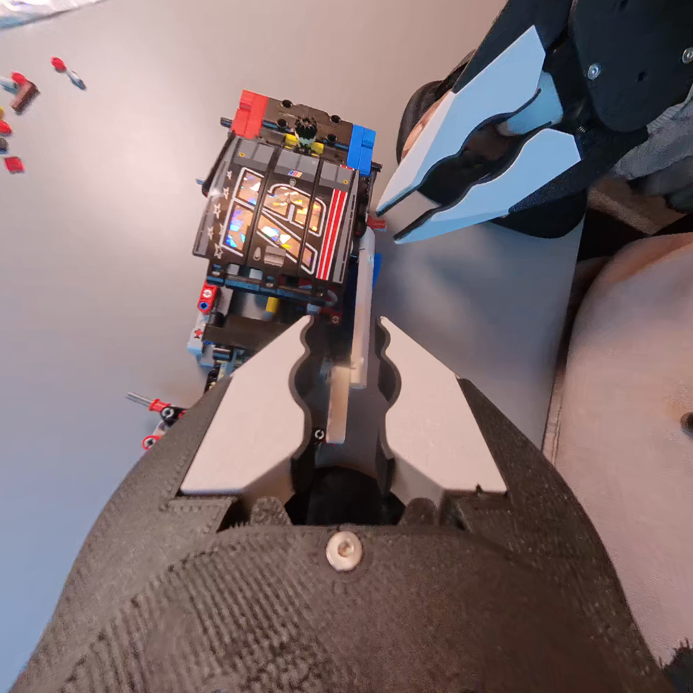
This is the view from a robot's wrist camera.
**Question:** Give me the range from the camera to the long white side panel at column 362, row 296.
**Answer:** 16.8 cm

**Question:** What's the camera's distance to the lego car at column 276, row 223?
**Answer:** 14.6 cm

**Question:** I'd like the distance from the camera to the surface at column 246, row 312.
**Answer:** 20.3 cm

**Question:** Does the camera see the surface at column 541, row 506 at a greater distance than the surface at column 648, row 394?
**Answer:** no

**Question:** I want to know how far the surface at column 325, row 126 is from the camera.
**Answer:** 19.2 cm

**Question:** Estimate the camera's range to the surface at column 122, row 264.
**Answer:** 19.4 cm

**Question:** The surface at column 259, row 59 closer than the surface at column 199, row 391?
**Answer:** no

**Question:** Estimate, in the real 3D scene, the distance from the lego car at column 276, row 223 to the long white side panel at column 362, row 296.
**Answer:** 5.8 cm

